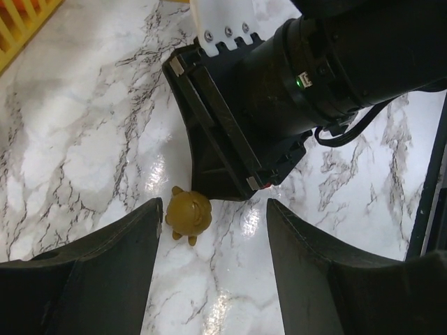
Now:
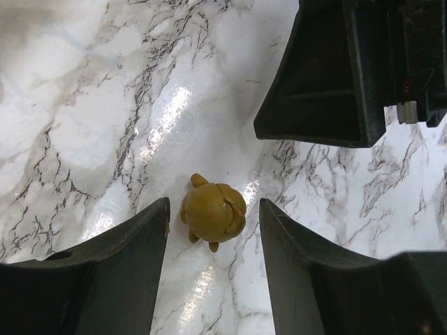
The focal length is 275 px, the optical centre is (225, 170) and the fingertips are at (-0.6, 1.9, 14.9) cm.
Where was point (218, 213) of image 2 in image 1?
[189, 211]
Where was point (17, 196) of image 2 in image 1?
[41, 216]
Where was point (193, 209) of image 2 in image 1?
[172, 212]
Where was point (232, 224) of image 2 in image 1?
[199, 218]
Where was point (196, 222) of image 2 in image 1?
[176, 222]
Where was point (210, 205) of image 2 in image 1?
[183, 206]
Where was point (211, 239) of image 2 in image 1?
[187, 233]
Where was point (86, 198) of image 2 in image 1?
[93, 213]
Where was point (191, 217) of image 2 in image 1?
[172, 218]
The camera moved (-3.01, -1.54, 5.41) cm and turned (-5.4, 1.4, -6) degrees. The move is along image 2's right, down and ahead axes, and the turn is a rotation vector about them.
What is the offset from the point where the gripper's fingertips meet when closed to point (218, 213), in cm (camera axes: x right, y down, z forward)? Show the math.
In image 1: (189, 211)
Lens distortion: small
With the camera's turn undone = (189, 211) rotated by (5.4, -1.4, 6) degrees = (180, 181)
Disparity in x = 180 − 218 = -38 px
Pixels from centre = 180 − 225 = -45 px
Depth = (focal length × move right − pixels from centre × move ahead) / disparity = (275 × (-3.01) − (-45) × 5.41) / (-38) = (-827.75 − (-243.45)) / (-38) = -584.3 / (-38) = 15.4 cm
Right of the camera = (x − centre x) × depth / focal length = (218 − 225) × 15.4 / 275 = -0.4 cm
Down from the camera = (y − centre y) × depth / focal length = (213 − 170) × 15.4 / 275 = 2.4 cm
Offset = (right, down, depth) − fingertips = (-0.4, 2.4, 15.4) − (-0.6, 1.9, 14.9) = (0.2, 0.5, 0.5) cm
Between the fingers? yes
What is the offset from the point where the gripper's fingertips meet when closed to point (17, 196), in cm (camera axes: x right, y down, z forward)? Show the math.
In image 1: (41, 216)
Lens distortion: small
With the camera's turn undone = (41, 216) rotated by (5.4, -1.4, 6) degrees = (30, 170)
Disparity in y = 170 − 196 = -26 px
Pixels from centre = 170 − 170 = 0 px
Depth = (focal length × move down − pixels from centre × move ahead) / disparity = (275 × (-1.54) − 0 × 5.41) / (-26) = (-423.5 − 0) / (-26) = -423.5 / (-26) = 16.3 cm
Right of the camera ≈ -12.6 cm
Down from the camera ≈ 1.5 cm
Offset = (right, down, depth) − fingertips = (-12.6, 1.5, 16.3) − (-0.6, 1.9, 14.9) = (-12.0, -0.4, 1.4) cm
Between the fingers? no
